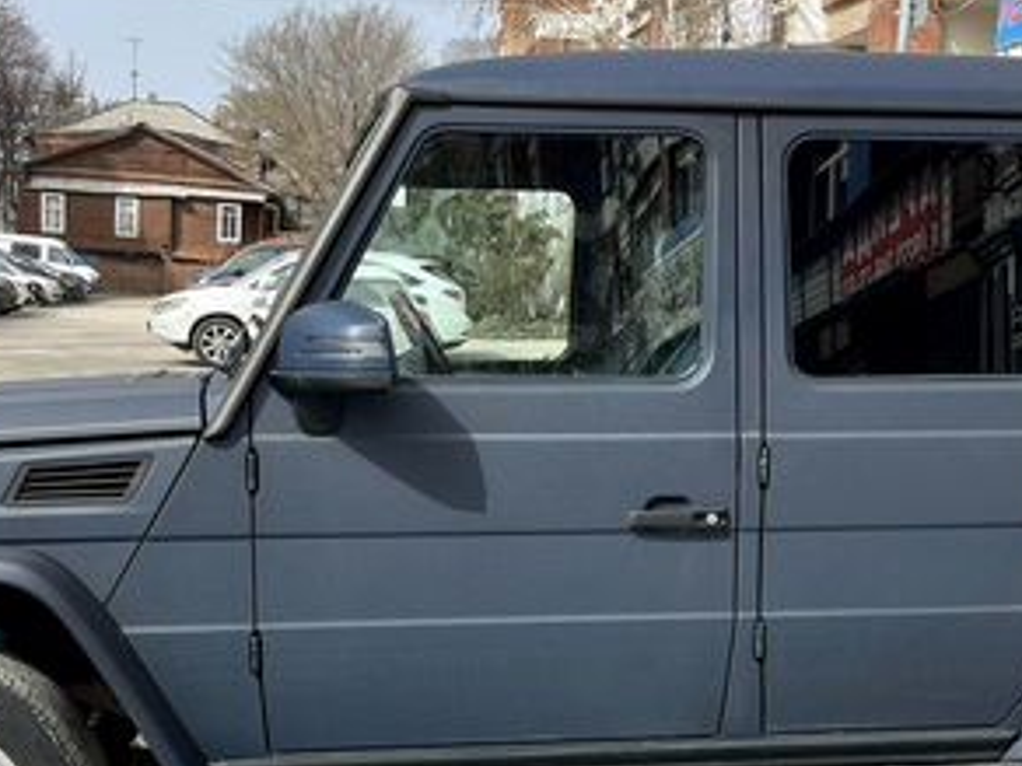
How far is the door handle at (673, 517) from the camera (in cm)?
366.6
